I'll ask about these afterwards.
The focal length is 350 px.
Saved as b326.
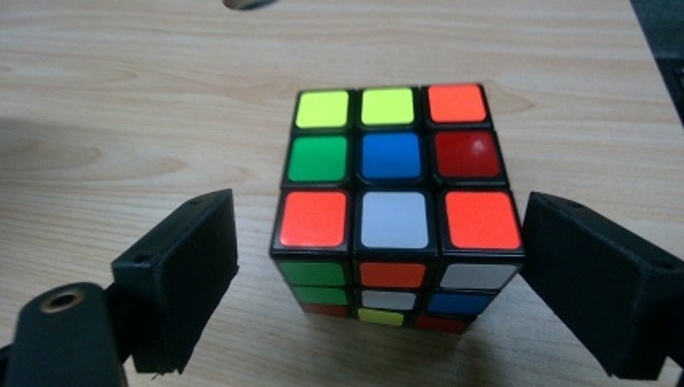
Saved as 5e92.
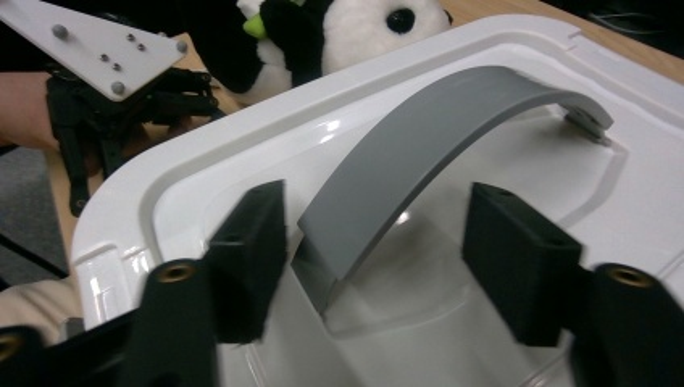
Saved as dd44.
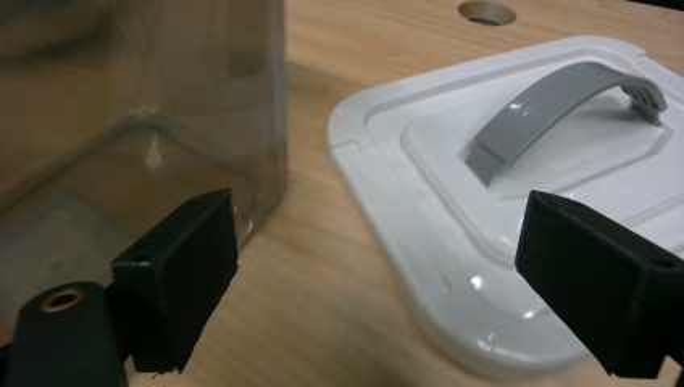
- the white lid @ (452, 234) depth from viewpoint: 16 centimetres
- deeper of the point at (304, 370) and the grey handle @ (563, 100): The grey handle @ (563, 100)
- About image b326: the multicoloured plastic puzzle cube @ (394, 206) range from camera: 8 centimetres
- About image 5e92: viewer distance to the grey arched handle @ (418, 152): 10 centimetres
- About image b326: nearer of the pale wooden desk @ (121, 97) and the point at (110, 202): The point at (110, 202)
